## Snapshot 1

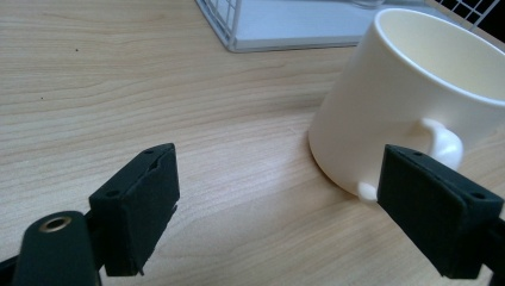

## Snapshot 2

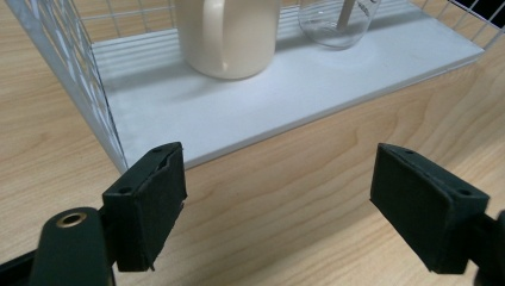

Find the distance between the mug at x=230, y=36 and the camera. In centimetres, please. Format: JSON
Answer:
{"answer_cm": 18.4}
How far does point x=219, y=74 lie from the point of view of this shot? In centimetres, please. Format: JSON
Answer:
{"answer_cm": 21.6}
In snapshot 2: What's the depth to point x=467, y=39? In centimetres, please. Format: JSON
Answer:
{"answer_cm": 34.0}
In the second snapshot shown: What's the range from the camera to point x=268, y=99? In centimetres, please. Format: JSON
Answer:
{"answer_cm": 21.5}
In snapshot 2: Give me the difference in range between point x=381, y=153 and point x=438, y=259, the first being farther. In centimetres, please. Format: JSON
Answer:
{"answer_cm": 2.4}
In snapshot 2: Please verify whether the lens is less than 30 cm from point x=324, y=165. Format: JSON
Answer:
{"answer": true}
